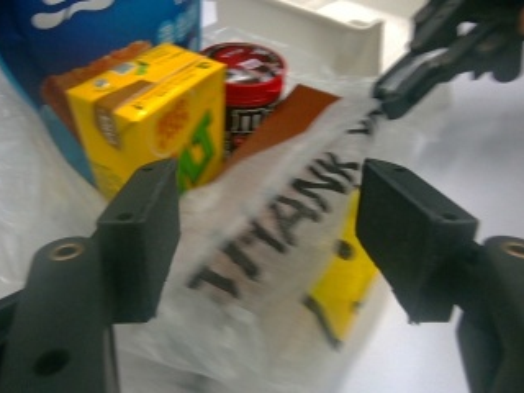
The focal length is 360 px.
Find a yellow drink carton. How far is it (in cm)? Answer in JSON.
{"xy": [148, 108], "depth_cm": 14.2}
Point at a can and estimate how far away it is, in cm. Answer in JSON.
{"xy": [256, 67], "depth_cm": 23.8}
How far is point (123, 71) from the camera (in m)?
0.157
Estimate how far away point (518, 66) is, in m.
0.247
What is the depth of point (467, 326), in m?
0.075
